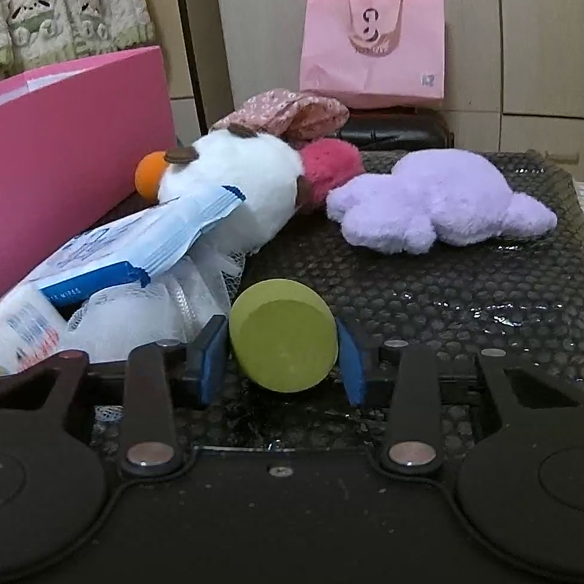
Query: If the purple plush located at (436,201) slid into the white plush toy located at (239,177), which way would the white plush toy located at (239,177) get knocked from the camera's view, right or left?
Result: left
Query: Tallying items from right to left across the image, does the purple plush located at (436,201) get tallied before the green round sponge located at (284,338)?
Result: yes
